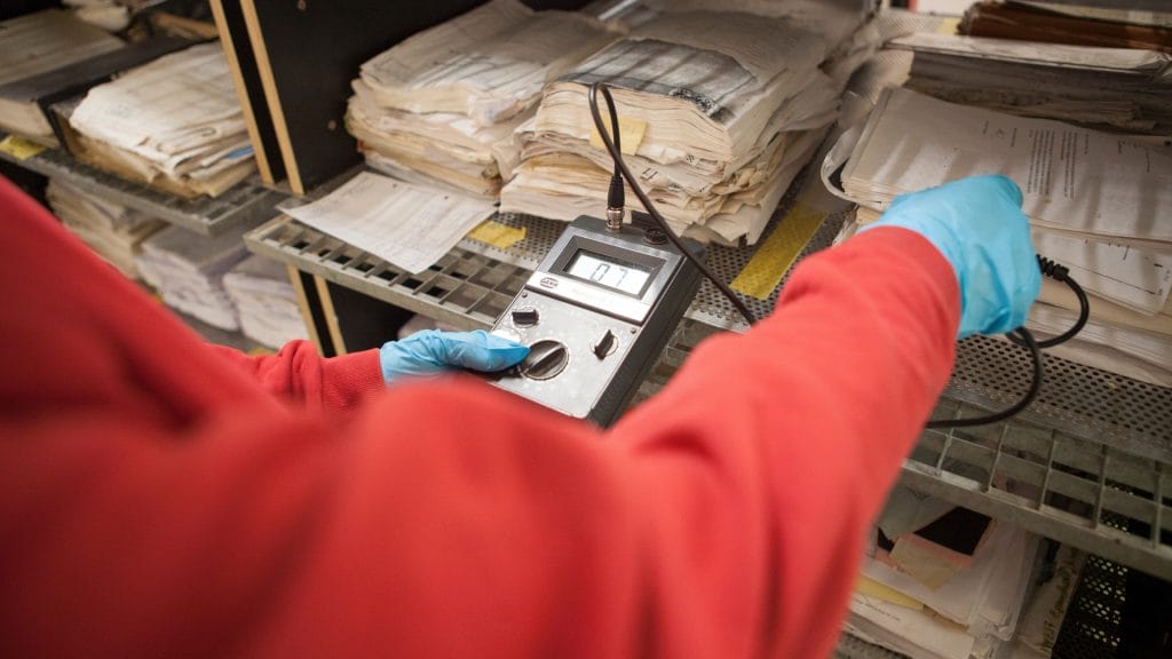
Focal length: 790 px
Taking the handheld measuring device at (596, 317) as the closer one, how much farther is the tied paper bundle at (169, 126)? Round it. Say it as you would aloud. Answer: twenty-nine centimetres
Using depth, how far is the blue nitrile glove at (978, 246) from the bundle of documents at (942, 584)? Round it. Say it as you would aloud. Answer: forty centimetres
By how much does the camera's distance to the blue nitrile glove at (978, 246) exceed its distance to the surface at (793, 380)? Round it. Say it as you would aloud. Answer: fourteen centimetres
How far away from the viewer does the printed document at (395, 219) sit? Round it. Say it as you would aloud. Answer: eighty-five centimetres
